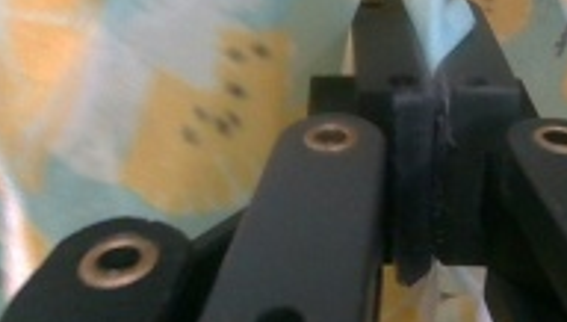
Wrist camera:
### From where this photo was taken, how far away is pixel (329, 122)? Reply in plain English.
Maybe 85 mm.

### How far does the camera sit from pixel (565, 214)? Reply in plain English.
It's about 66 mm away.

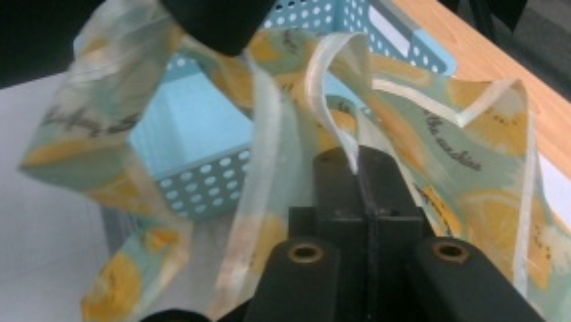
### From where this photo was taken, how far away is pixel (162, 181)? Reply in plain English.
Maybe 307 mm.

### How far does the camera sit from pixel (538, 20)? Reply in plain English.
It's about 1662 mm away.

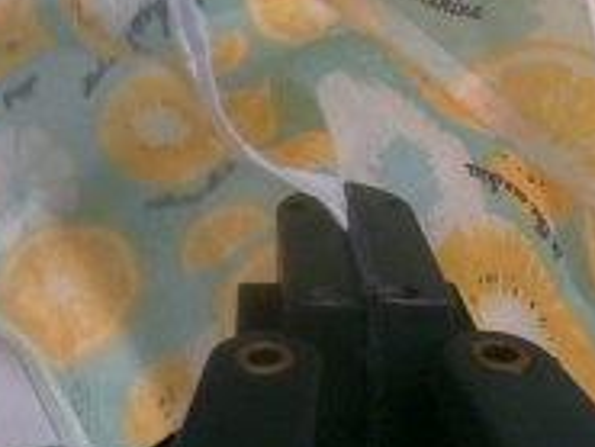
### From where this photo was taken, how far away is pixel (104, 432)? Reply in plain English.
Maybe 197 mm.

### How far does the camera sit from pixel (72, 374)? Reply in plain English.
It's about 202 mm away.

